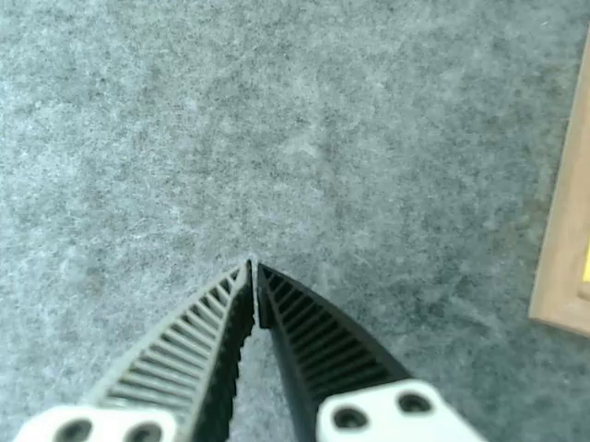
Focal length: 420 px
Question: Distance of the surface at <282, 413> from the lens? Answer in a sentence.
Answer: The estimated depth of the surface at <282, 413> from the camera is 136 millimeters.

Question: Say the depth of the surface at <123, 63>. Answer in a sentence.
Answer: The range from the camera to the surface at <123, 63> is 169 millimeters.

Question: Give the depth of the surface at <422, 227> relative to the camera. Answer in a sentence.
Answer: The camera depth at the surface at <422, 227> is 147 millimeters.

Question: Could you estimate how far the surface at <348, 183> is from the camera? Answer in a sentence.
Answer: The camera sees the surface at <348, 183> at a depth of 152 millimeters.

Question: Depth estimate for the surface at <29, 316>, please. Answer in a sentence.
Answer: Measured from the camera, the surface at <29, 316> is 150 millimeters away.

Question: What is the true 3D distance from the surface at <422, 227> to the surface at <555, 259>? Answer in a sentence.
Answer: Measured in 3D, the distance from the surface at <422, 227> to the surface at <555, 259> is 42 millimeters.

